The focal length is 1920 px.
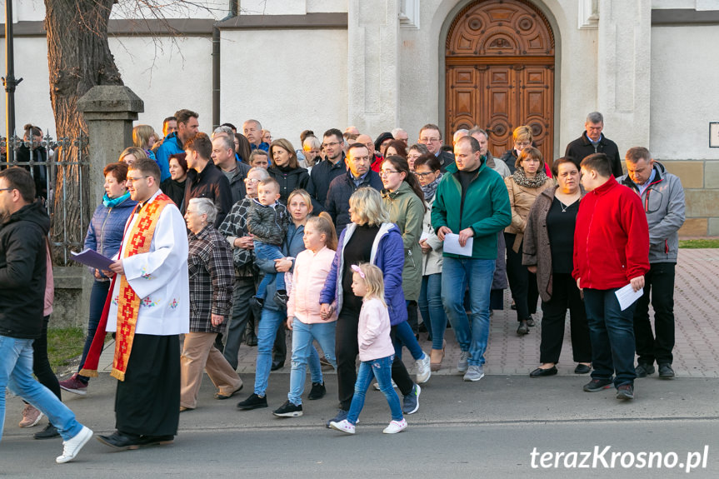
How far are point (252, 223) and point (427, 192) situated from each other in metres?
2.93

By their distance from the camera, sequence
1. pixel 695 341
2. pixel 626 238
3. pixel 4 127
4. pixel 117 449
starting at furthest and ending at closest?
pixel 4 127, pixel 695 341, pixel 626 238, pixel 117 449

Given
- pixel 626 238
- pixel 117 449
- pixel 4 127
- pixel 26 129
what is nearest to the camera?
pixel 117 449

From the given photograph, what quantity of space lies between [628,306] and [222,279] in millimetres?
3052

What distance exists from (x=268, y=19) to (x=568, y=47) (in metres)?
5.19

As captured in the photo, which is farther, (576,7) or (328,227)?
(576,7)

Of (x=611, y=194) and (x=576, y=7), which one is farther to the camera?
(x=576, y=7)

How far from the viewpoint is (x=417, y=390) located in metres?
14.4

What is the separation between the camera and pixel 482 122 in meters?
34.8

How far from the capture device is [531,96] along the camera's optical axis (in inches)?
1366

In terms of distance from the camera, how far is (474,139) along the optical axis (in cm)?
1633

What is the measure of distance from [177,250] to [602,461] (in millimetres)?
3054

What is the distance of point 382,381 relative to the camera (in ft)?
43.1

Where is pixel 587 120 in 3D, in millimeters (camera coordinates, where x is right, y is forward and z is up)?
(2942, 24797, 1535)

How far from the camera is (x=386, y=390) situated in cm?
1306

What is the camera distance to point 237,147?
2109 cm

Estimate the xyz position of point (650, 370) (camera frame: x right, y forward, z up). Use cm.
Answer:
(243, 1611, -110)

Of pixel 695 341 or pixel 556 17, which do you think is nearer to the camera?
pixel 695 341

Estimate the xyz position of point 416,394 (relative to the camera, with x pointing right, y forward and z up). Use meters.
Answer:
(0.43, 14.29, -1.15)

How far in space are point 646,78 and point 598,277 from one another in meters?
17.4

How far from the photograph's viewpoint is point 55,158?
20.9 metres

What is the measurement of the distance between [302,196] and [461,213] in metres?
1.53

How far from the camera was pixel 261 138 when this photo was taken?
2444cm
